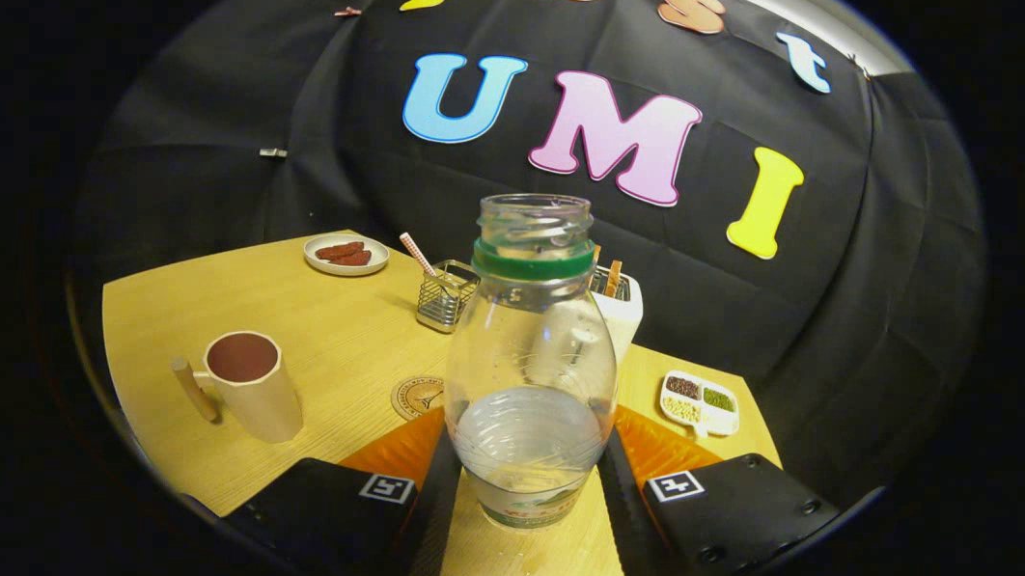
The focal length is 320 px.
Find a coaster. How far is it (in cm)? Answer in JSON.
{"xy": [418, 394], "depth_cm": 33.1}
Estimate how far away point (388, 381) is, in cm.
33.9
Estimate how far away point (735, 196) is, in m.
0.58
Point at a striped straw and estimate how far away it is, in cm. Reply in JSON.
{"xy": [434, 273], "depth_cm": 45.7}
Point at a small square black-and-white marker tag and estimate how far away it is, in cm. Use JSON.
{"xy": [675, 485], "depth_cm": 6.5}
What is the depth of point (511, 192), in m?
0.69
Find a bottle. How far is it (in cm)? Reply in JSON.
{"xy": [529, 365], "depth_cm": 8.7}
